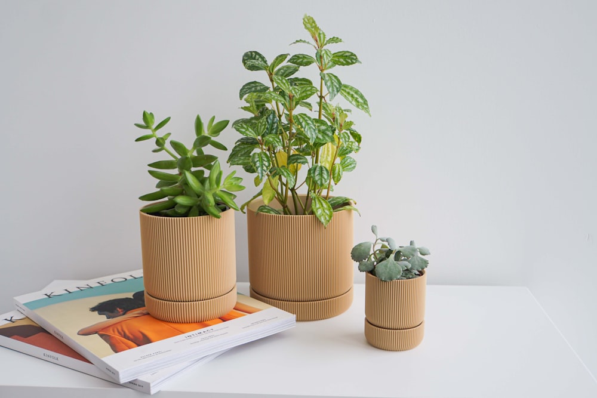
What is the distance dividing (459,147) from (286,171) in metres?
0.42

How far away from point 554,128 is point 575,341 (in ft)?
1.56

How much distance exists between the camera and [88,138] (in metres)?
1.07

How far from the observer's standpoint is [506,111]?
3.37ft

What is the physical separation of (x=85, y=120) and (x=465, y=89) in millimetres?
795

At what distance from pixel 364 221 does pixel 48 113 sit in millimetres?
712

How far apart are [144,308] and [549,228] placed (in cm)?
83

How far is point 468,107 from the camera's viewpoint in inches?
40.5

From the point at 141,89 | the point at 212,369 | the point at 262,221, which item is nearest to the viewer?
the point at 212,369

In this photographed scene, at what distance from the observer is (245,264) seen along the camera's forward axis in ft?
3.67

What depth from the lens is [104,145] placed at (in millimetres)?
1076

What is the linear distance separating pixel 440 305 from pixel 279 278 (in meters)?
0.33

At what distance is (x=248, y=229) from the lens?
0.93 meters

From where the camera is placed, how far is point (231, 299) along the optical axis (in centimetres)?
85

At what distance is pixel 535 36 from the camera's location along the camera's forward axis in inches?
39.2

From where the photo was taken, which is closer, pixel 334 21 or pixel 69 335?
pixel 69 335

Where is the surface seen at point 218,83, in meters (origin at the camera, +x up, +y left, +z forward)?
(0.24, 0.16, 1.04)

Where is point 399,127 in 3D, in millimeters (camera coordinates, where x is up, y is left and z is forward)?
(149, -209, 1044)

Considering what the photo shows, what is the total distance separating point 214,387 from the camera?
0.69 metres

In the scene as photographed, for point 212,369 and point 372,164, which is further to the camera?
point 372,164

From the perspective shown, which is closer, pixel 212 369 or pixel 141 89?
pixel 212 369

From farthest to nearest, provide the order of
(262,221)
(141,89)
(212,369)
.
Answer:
1. (141,89)
2. (262,221)
3. (212,369)

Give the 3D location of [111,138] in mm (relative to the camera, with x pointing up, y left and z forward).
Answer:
(128, 397, 1072)
